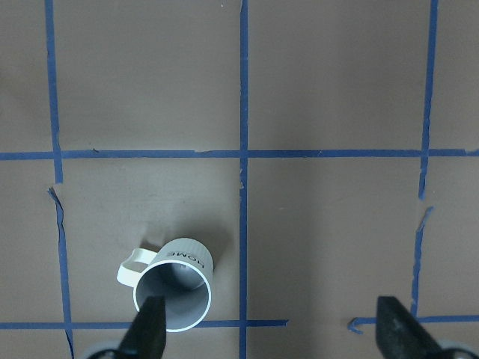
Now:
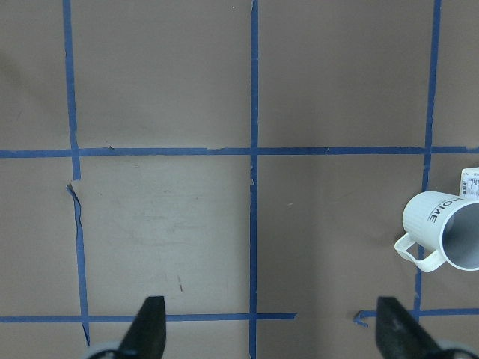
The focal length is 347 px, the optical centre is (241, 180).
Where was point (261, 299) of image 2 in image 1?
[251, 306]
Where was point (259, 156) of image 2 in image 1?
[249, 159]
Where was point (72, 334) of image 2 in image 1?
[54, 341]
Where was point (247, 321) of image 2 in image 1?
[237, 328]
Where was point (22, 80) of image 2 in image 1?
[1, 79]
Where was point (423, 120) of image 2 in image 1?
[420, 121]
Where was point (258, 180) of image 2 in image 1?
[248, 184]
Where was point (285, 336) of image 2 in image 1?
[276, 344]
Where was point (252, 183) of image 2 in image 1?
[242, 187]
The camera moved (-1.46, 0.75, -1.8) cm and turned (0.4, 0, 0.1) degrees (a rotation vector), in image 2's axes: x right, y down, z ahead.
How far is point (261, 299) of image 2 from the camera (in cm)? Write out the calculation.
Same point in image 1: (251, 306)
Lens distortion: small
Corrected for the turn = (251, 306) rotated by (-0.4, 0, -0.1) degrees = (251, 309)
Parallax in x = 251 - 261 = -10 px
Pixels from centre = 251 - 241 = 10 px
Depth = (focal length * move right - pixels from centre * move ahead) / parallax = (347 * (-1.46) - 10 * (-1.8)) / (-10) = (-506.62 - (-18)) / (-10) = -488.62 / (-10) = 48.9 cm
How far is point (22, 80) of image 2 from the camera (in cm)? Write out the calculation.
Same point in image 1: (1, 79)
Lens distortion: small
Corrected for the turn = (1, 79) rotated by (-0.4, 0, -0.1) degrees = (1, 82)
Parallax in x = 1 - 22 = -21 px
Pixels from centre = 1 - 241 = -240 px
Depth = (focal length * move right - pixels from centre * move ahead) / parallax = (347 * (-1.46) - (-240) * (-1.8)) / (-21) = (-506.62 - 432) / (-21) = -938.62 / (-21) = 44.7 cm
